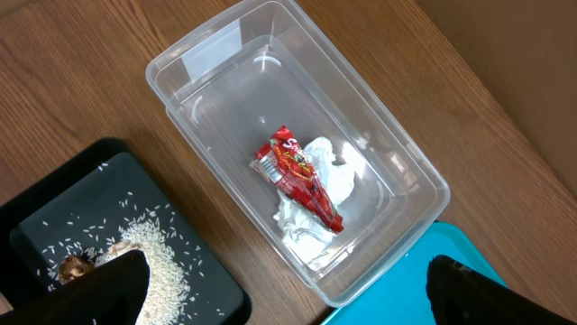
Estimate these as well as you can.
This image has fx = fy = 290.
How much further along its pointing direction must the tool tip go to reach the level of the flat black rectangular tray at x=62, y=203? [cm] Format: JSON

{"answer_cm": 22.5}

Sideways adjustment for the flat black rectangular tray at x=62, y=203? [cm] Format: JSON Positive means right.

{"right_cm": -27.8}

